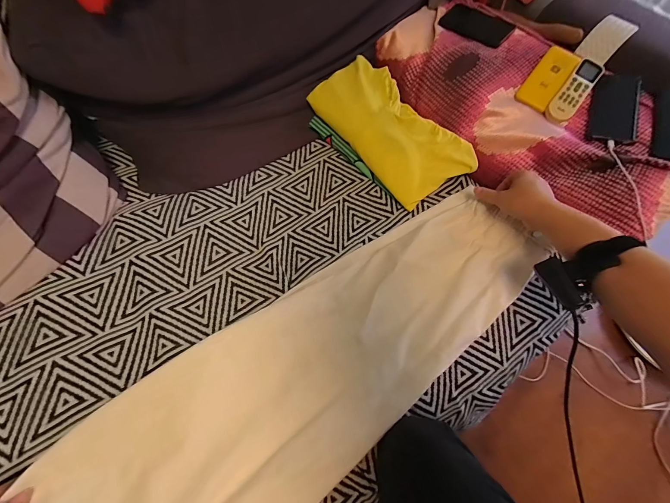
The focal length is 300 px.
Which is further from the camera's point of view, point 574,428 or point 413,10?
point 574,428

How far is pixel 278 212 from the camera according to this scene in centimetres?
63.2

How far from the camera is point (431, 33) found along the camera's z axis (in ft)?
2.285

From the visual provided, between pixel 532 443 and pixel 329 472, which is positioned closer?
pixel 329 472

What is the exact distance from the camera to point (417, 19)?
0.721 meters

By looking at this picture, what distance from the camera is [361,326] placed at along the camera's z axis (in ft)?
1.584

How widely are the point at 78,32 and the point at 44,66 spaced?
0.249ft

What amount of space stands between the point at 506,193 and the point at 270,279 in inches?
17.36

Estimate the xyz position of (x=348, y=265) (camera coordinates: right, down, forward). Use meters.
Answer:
(0.025, 0.027, 0.560)

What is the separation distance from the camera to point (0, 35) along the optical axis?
424 millimetres

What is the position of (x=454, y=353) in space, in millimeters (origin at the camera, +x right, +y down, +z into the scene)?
(196, 168, 486)

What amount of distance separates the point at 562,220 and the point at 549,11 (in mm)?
595

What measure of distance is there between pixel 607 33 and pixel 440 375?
77.9 cm

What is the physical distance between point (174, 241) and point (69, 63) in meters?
0.320

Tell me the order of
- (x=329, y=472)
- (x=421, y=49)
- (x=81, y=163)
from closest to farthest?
(x=329, y=472)
(x=81, y=163)
(x=421, y=49)

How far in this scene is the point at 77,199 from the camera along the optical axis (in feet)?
1.802

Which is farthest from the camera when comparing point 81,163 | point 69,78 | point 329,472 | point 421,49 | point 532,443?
point 532,443

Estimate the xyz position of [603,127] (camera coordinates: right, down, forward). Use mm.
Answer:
(566, -261, 623)

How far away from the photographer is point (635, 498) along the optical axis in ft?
2.531

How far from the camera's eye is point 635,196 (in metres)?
0.508

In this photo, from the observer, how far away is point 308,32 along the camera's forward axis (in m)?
0.622

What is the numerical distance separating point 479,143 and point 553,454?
834mm

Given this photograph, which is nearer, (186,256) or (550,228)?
(550,228)
